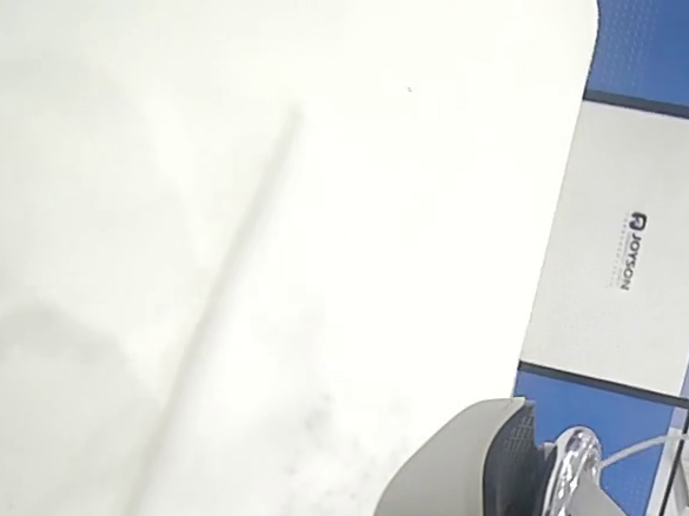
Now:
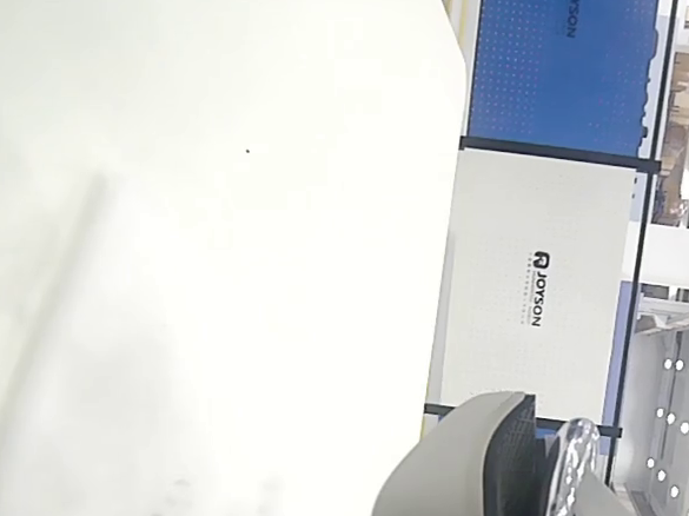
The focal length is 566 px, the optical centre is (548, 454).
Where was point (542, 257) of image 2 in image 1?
[639, 218]
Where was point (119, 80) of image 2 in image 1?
[320, 13]
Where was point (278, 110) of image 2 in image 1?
[439, 51]
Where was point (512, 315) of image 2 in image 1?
[603, 276]
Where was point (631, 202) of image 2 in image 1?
out of view
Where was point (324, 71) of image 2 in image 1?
[479, 14]
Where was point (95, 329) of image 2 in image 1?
[280, 247]
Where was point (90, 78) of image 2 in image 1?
[298, 9]
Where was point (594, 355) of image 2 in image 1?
[681, 324]
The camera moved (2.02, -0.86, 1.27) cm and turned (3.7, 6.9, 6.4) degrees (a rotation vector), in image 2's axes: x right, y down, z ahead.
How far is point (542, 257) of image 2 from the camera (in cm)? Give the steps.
In image 1: (639, 218)
Lens distortion: small
With the camera's turn undone = (639, 218) rotated by (-3.7, -6.9, -6.4) degrees = (545, 257)
Parallax in x = 545 − 542 = 3 px, too small to triangulate
Depth ≈ 282.8 cm
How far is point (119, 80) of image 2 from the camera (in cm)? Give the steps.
In image 1: (320, 13)
Lens distortion: too large to triangulate
Depth ≈ 16.2 cm
